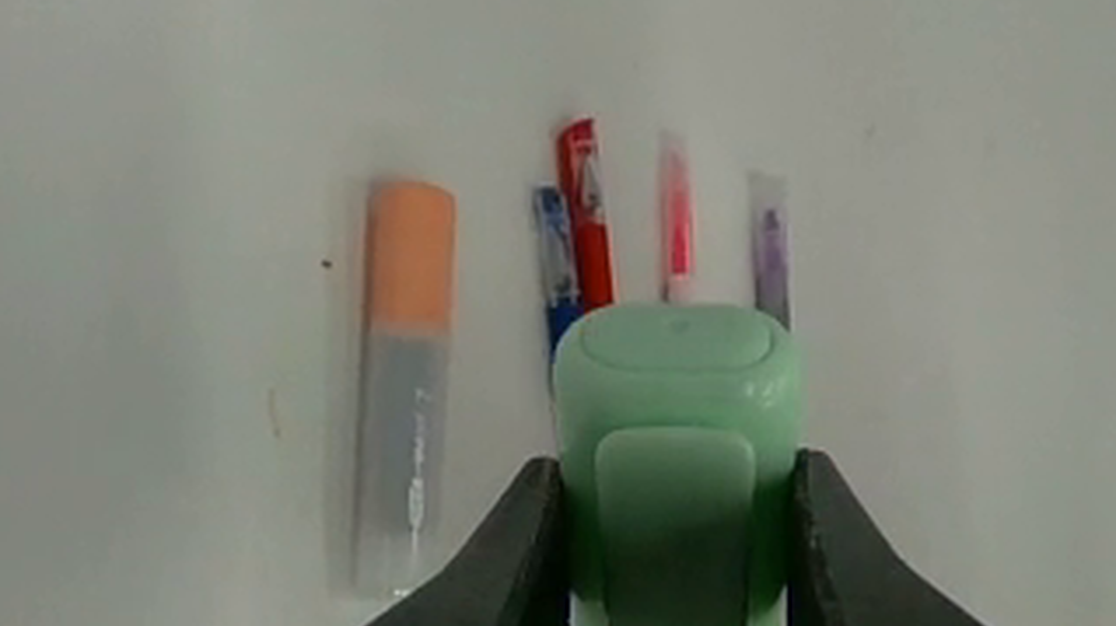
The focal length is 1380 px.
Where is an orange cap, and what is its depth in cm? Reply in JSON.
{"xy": [414, 218], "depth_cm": 39.0}
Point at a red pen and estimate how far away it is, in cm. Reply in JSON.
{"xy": [578, 141], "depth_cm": 45.5}
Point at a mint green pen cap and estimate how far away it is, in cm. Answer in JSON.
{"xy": [680, 396], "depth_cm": 12.8}
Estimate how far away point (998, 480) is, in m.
0.63
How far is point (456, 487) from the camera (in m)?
0.41
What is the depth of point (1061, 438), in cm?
68.3
